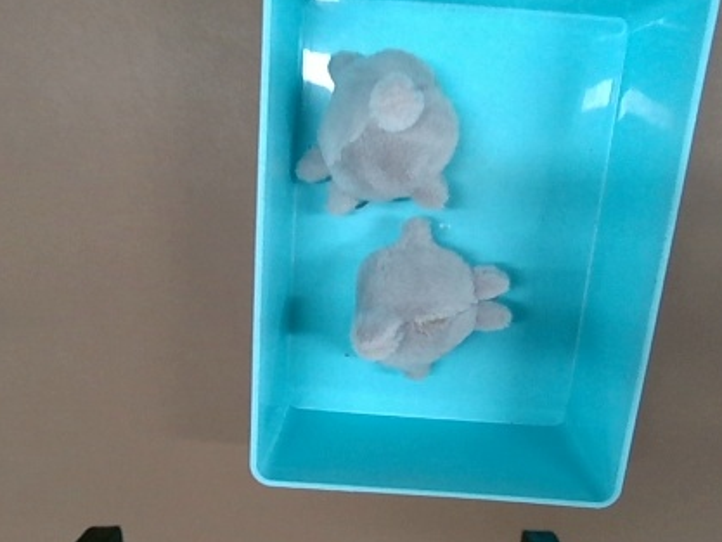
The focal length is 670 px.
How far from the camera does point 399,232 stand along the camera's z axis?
495 mm

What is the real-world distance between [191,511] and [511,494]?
0.270 metres

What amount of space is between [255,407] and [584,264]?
26.2 cm

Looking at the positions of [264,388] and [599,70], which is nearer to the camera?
[264,388]

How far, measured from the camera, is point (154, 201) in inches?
19.31

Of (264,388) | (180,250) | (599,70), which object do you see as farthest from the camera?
(180,250)

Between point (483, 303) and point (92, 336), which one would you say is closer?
point (483, 303)

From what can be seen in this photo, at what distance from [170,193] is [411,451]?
0.255 m

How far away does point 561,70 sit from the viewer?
0.469 metres

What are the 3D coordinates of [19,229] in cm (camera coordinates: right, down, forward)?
(-25.1, -3.0, 49.5)

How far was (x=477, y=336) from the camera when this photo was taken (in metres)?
0.512

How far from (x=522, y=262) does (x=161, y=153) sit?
272 mm

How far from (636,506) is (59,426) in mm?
475

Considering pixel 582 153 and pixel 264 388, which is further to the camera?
pixel 582 153

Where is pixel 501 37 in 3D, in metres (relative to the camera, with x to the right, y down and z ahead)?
(0.095, -0.158, 0.465)

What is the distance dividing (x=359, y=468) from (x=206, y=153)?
0.806ft

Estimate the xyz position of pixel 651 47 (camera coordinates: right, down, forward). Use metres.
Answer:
(0.182, -0.140, 0.428)

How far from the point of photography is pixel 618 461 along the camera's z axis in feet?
1.395

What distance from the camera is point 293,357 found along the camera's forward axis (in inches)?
20.28

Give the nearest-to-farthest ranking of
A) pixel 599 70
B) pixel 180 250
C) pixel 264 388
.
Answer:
pixel 264 388
pixel 599 70
pixel 180 250

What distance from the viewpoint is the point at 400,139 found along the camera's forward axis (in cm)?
40.3

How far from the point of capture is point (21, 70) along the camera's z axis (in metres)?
0.471

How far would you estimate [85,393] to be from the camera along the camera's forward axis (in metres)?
0.524
